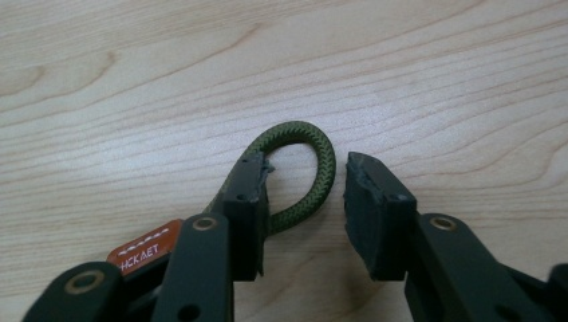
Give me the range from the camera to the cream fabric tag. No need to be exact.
This photo doesn't show any cream fabric tag.
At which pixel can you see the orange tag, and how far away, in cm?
(144, 251), 9 cm
